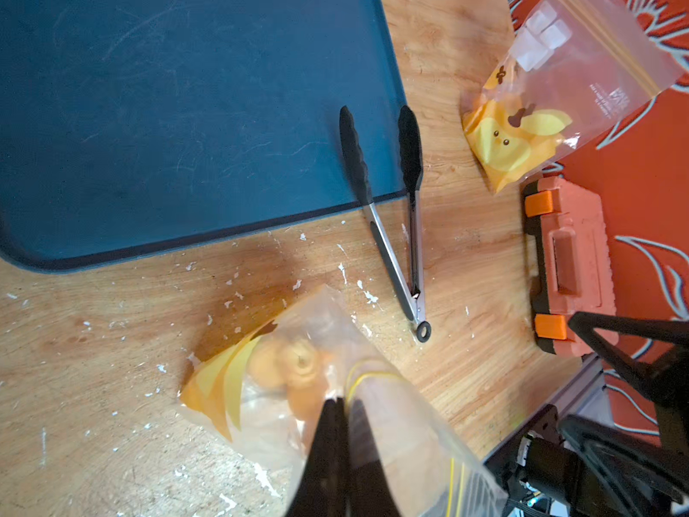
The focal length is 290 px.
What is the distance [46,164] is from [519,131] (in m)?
0.497

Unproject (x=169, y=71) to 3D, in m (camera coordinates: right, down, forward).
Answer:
(-0.144, -0.144, 0.235)

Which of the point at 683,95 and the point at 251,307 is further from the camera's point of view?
the point at 683,95

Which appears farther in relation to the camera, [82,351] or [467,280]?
[467,280]

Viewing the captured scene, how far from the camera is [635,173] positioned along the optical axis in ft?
1.667

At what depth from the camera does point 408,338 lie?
34.5cm

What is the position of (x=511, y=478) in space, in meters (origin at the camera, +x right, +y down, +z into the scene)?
(0.236, 0.291, 0.416)

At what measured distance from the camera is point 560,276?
1.543 ft

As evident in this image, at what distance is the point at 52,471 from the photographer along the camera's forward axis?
0.188m

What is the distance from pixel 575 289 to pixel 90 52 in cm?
63.8

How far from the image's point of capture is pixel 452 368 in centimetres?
37.9

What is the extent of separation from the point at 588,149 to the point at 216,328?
2.336ft

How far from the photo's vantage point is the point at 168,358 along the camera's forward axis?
0.223 metres

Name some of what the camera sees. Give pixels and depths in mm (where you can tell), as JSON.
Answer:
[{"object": "resealable bag", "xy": [398, 403]}, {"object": "blue tray", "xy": [152, 111], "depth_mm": 226}]

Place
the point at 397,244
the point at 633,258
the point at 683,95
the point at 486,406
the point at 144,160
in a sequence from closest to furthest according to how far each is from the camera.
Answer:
the point at 144,160 < the point at 397,244 < the point at 486,406 < the point at 683,95 < the point at 633,258

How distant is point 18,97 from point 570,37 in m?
0.545

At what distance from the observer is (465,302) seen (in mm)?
403

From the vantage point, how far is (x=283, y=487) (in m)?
0.258
